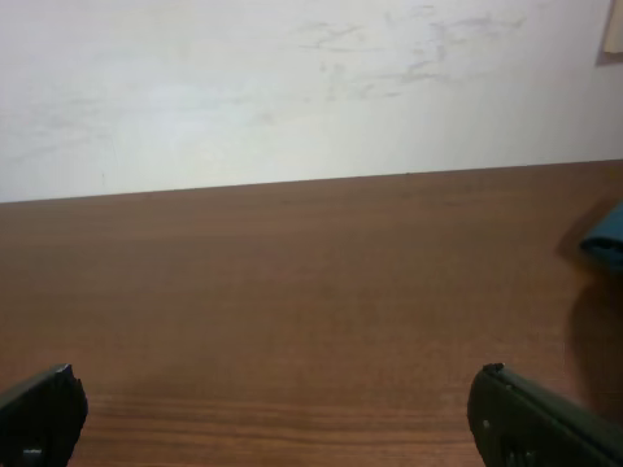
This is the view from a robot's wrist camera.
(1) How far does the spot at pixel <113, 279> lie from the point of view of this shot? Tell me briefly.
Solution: Close to 43.5 cm.
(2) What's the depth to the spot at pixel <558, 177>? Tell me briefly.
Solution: 57.6 cm or so.
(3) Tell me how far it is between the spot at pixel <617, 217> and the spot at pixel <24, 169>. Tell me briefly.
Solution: It's about 75.4 cm.
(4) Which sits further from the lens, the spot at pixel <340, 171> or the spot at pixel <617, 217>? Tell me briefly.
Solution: The spot at pixel <340, 171> is further away.
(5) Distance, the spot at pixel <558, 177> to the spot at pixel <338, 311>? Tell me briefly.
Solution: 38.9 cm
